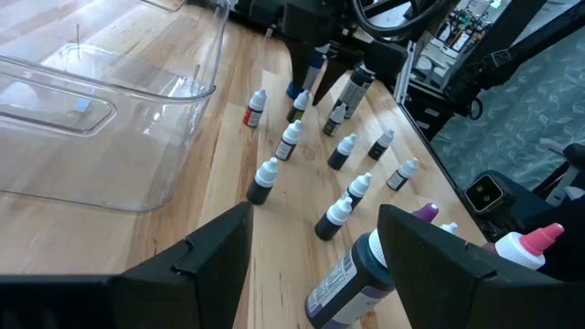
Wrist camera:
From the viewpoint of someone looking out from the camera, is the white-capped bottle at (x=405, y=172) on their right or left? Right.
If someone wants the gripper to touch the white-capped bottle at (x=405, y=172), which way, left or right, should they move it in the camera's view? Right.
